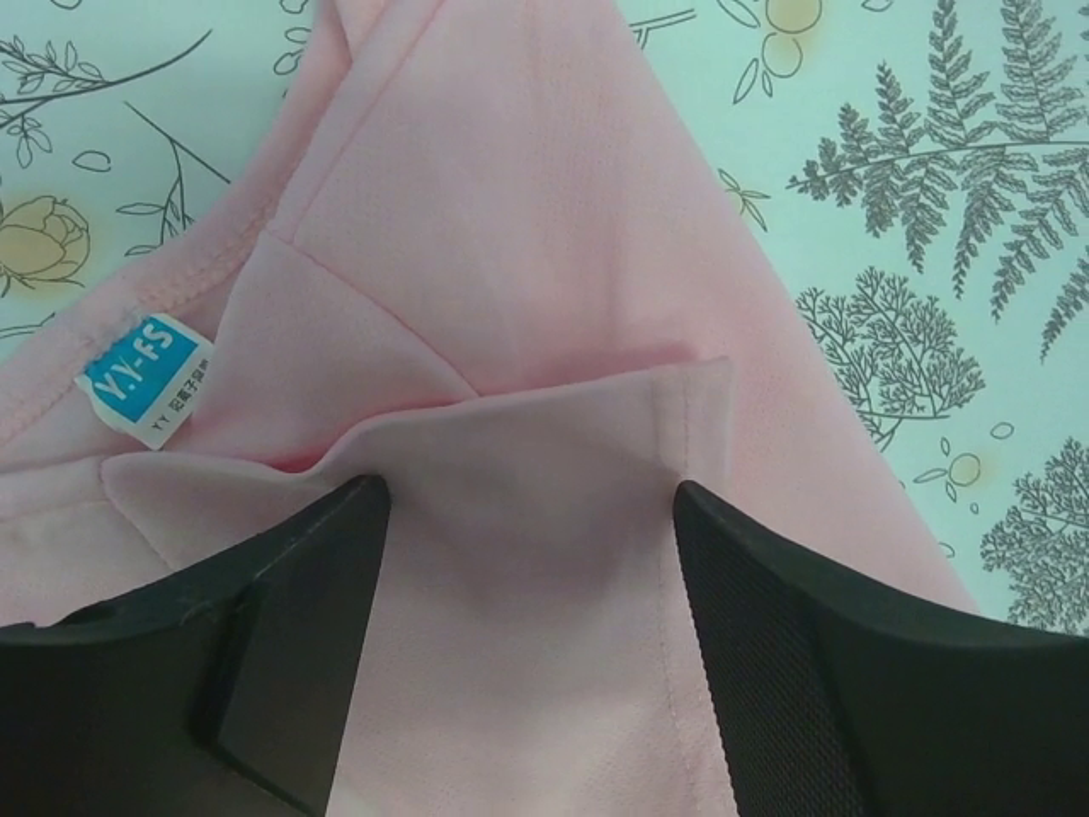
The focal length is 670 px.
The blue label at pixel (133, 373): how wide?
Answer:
approximately 1.3 cm
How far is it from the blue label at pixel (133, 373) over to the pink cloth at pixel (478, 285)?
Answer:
approximately 7.2 cm
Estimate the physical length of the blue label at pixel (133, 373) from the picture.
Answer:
approximately 2.0 cm
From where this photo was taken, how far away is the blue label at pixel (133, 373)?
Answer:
approximately 13.4 cm
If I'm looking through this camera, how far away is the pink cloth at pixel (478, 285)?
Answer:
approximately 14.0 cm
